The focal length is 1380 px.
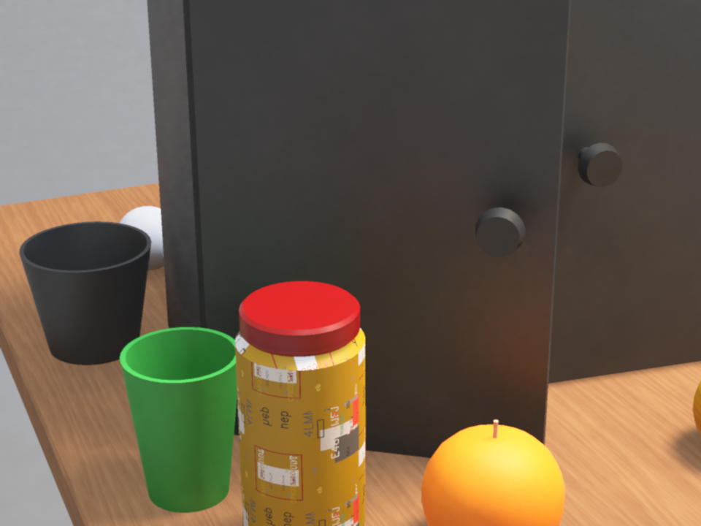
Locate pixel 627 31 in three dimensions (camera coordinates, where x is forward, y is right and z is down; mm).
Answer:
(854, 171, -143)

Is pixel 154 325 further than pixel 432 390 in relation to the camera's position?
Yes

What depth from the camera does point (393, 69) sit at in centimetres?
76.1

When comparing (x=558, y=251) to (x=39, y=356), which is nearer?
(x=558, y=251)

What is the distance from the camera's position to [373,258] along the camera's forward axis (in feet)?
2.655

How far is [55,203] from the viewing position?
1.262m

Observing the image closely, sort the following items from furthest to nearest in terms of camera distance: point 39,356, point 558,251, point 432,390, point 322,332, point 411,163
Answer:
point 39,356 > point 558,251 > point 432,390 > point 411,163 > point 322,332

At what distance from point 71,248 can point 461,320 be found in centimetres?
33.7

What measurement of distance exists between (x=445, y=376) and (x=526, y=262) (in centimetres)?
9.1

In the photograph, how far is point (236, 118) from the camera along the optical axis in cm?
79.4

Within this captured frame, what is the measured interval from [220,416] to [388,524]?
4.54 inches

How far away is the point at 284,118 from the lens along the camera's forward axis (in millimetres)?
787

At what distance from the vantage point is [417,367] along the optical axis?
32.73 inches

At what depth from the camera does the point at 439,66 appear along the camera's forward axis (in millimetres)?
754

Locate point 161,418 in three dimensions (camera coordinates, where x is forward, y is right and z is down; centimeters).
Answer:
(77.3, -10.5, 8.7)

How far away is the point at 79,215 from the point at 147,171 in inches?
84.08

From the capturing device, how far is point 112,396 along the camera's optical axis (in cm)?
93.3
